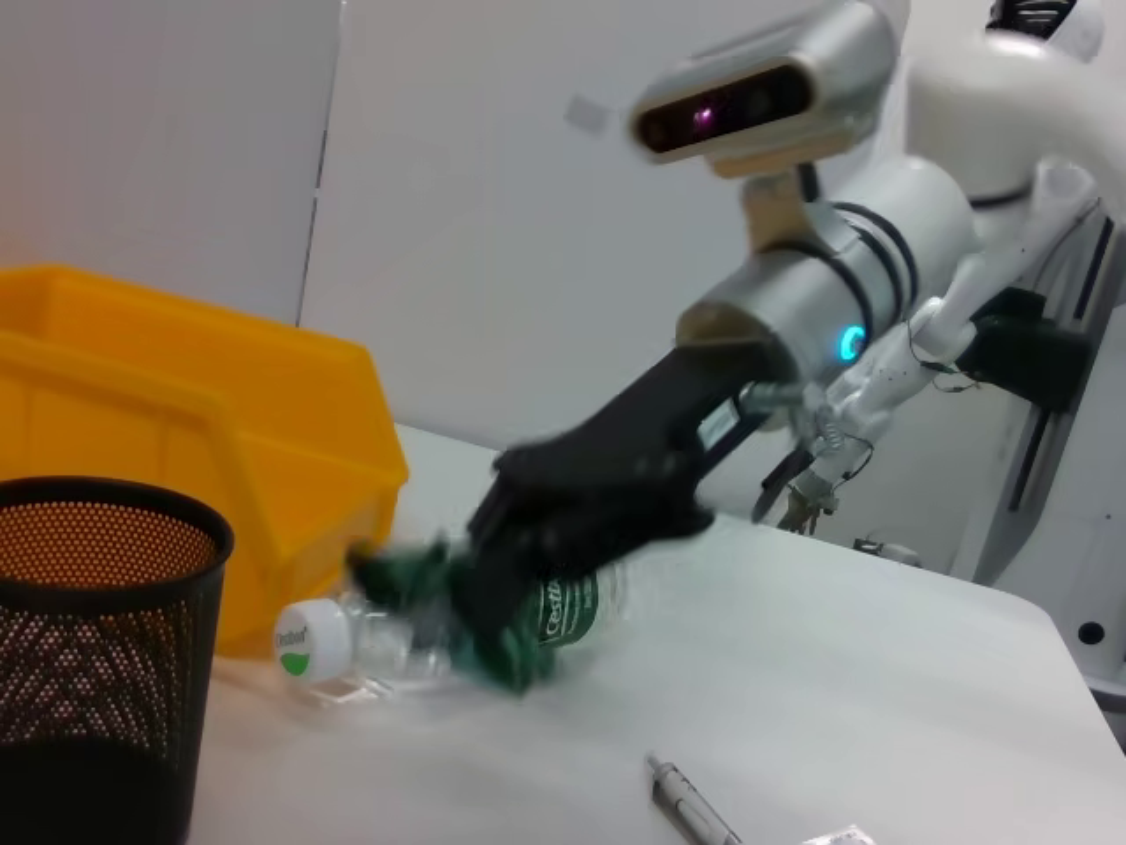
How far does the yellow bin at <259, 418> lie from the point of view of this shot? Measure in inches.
21.8 in.
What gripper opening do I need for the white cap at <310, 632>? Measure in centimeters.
3.1 cm, roughly.
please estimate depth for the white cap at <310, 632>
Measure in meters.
About 0.415 m from the camera.
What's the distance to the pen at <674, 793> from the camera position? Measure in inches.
It's about 16.5 in away.
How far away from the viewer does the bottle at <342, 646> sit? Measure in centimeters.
Maybe 42.0 cm.
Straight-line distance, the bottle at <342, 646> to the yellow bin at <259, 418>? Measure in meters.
They're about 0.176 m apart.
